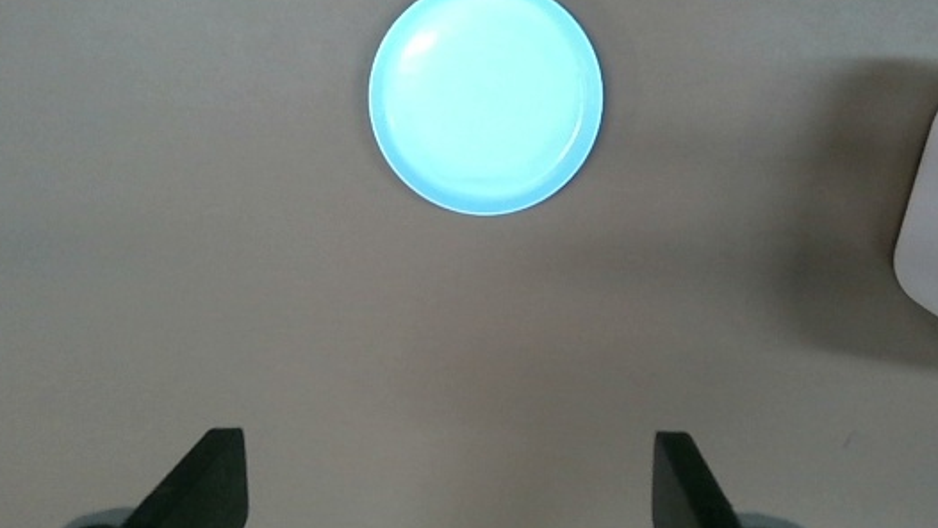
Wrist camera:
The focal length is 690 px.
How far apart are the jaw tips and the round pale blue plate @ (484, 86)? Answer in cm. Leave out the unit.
42.7

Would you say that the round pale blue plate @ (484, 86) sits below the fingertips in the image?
no

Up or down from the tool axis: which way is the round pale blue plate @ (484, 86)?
up

